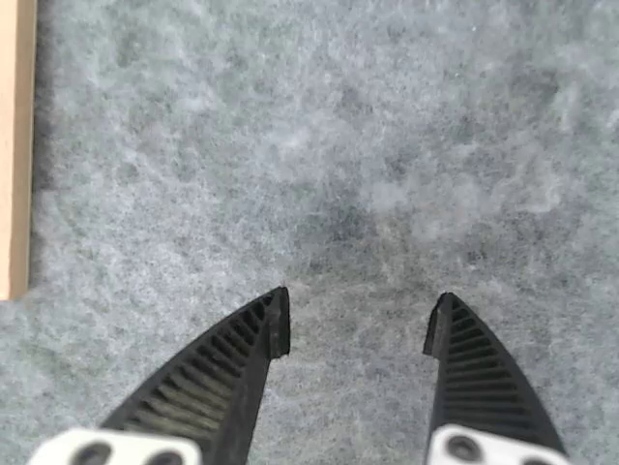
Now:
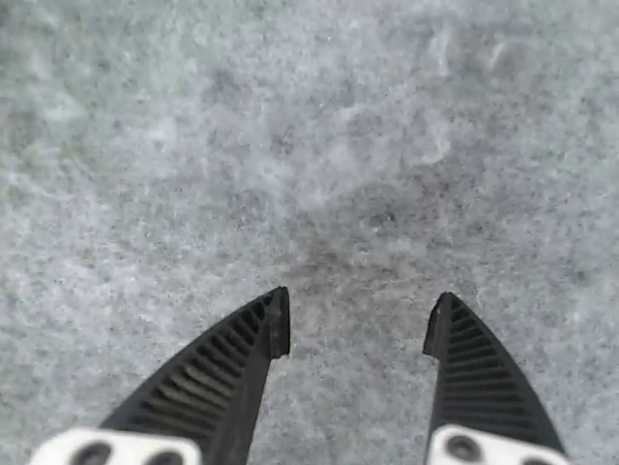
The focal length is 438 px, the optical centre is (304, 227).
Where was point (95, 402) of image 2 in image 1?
hidden
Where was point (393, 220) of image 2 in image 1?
[484, 259]
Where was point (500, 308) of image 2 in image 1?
[569, 361]
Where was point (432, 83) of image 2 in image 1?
[547, 135]
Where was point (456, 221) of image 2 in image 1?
[544, 270]
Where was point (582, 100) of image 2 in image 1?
out of view
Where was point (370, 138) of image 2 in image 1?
[478, 176]
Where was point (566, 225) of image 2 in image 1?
out of view
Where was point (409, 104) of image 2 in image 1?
[522, 150]
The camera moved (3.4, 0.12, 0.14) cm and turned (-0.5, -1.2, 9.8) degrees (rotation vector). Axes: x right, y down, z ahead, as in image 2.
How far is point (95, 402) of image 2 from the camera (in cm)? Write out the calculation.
Match in image 1: hidden, so can't triangulate
Depth by eye: about 14.2 cm
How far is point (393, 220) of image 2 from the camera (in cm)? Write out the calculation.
Match in image 1: (484, 259)
Lens distortion: small
Without the rotation = (484, 259) rotated by (0.5, 1.2, -9.8) degrees = (497, 223)
Parallax in x = 497 - 393 = 104 px
Pixels from centre = 497 - 304 = 193 px
Depth = (focal length * move right - pixels from centre * move ahead) / parallax = (438 * 3.4 - 193 * 0.14) / 104 = (1489.2 - 27.02) / 104 = 1462.18 / 104 = 14.1 cm
